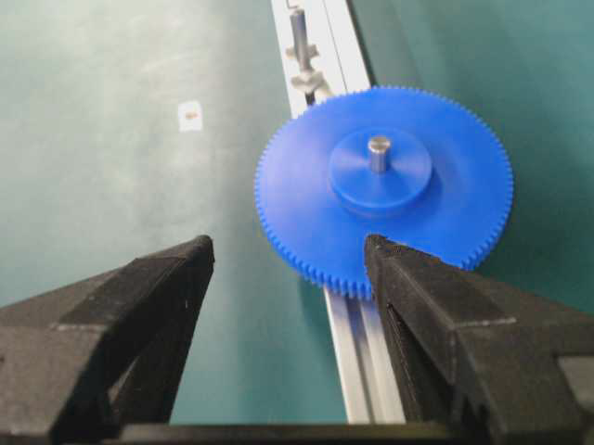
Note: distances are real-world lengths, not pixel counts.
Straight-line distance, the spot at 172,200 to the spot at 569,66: 31.5 cm.
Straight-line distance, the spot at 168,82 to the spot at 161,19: 8.7 cm.
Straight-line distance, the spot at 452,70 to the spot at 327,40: 10.1 cm.
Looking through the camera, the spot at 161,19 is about 55.0 cm away.
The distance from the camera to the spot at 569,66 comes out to 45.7 cm.
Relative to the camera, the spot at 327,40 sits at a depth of 47.8 cm.
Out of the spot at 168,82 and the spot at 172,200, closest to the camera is the spot at 172,200.
